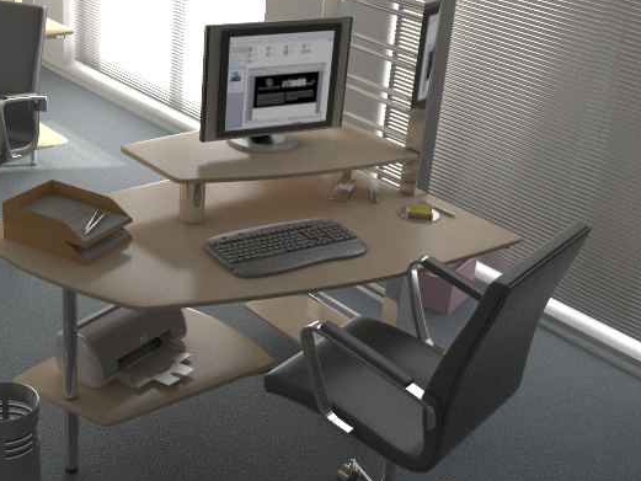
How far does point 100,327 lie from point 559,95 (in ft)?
6.83

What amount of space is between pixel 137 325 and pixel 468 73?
1.99 meters

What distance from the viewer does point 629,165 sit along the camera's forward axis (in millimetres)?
4207

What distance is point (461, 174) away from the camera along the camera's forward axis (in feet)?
15.9

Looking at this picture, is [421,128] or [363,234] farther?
[421,128]

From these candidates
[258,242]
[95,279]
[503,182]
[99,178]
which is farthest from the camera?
[99,178]

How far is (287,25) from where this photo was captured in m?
3.47

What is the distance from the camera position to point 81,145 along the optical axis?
5975 mm

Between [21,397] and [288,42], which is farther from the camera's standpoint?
[288,42]

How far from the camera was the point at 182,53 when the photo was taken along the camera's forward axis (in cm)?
619

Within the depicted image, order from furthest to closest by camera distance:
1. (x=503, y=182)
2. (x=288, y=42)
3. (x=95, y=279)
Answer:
(x=503, y=182) > (x=288, y=42) > (x=95, y=279)

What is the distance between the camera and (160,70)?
21.0 feet

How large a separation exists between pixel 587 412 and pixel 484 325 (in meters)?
1.61

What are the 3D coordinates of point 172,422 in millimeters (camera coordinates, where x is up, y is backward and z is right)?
(-621, -3676, -503)

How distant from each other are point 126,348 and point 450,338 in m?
1.52

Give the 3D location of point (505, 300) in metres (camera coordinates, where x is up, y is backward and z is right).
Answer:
(-0.14, -2.51, 0.42)

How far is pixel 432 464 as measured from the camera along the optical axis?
2.76 meters

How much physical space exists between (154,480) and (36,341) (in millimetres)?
957

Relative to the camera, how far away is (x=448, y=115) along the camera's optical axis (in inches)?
189

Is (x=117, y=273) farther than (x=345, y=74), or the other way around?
(x=345, y=74)

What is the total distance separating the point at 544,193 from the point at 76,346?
7.12 feet

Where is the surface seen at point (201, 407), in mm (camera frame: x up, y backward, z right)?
(-584, -3772, -416)

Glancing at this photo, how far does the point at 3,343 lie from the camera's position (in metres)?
4.02
